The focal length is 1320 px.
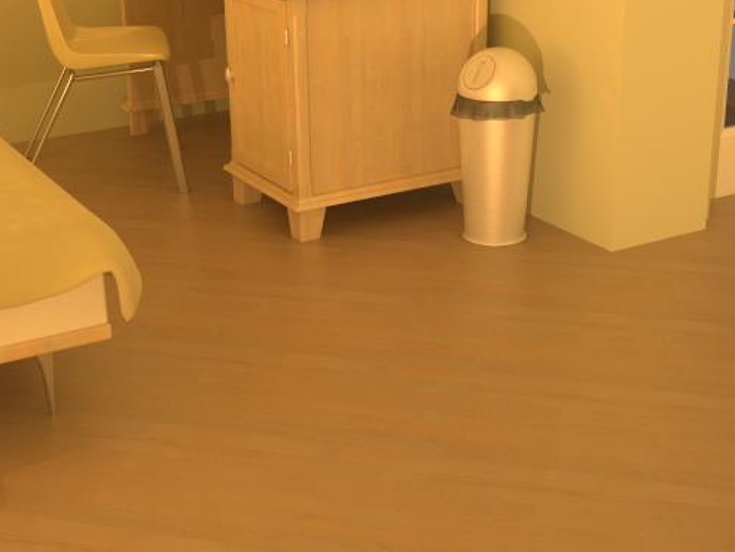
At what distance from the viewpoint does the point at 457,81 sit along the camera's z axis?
12.6 ft

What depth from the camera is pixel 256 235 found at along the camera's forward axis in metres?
3.78

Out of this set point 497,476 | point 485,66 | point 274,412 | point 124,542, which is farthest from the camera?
point 485,66

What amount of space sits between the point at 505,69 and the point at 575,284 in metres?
0.60

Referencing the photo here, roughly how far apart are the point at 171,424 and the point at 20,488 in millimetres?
357

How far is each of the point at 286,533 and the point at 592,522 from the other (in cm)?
54

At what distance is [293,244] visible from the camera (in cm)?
370

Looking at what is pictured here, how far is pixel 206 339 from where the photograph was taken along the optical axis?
3.11m

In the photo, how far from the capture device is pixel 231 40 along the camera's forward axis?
12.6 feet

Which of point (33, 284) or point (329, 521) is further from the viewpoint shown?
point (33, 284)

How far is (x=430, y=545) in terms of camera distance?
2303 millimetres

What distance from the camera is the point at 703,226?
148 inches

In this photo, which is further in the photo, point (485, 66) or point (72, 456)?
point (485, 66)

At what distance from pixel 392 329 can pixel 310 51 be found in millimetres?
871

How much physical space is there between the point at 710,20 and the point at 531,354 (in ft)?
3.75

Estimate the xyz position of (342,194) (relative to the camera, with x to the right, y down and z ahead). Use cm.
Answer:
(-7, -23, 374)

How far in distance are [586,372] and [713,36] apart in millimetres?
1154

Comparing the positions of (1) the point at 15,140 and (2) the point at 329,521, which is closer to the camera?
(2) the point at 329,521

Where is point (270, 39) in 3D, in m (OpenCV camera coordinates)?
(-0.27, -0.65, 3.63)

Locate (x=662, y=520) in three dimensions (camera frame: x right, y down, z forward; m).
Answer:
(0.52, 0.43, 2.37)

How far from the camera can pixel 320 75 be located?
3606mm

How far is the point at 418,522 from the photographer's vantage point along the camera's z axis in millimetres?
2368

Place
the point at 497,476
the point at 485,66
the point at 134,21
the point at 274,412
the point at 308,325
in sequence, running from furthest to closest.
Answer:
1. the point at 134,21
2. the point at 485,66
3. the point at 308,325
4. the point at 274,412
5. the point at 497,476
